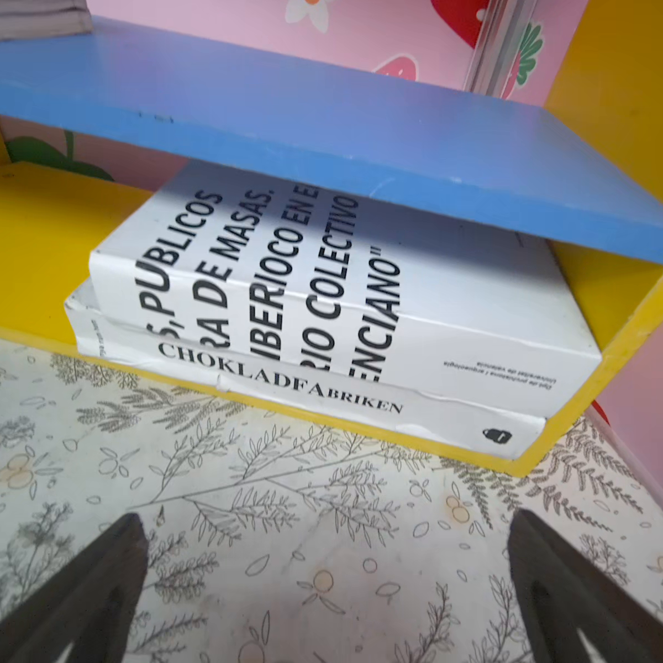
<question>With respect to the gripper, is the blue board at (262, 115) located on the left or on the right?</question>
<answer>left</answer>
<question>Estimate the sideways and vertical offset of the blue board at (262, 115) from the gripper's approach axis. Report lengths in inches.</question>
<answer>1.0 in left and 3.6 in up</answer>
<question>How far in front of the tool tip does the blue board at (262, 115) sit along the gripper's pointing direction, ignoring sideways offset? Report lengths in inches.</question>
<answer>4.4 in</answer>
